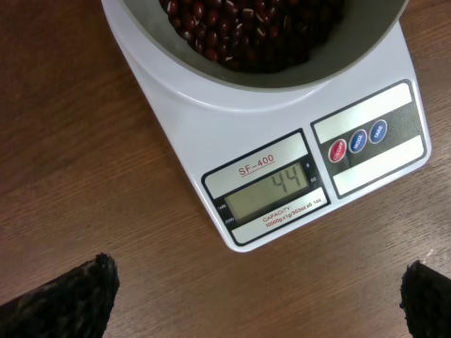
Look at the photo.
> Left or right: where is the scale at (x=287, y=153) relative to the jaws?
right
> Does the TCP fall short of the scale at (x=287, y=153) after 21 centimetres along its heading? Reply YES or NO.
NO
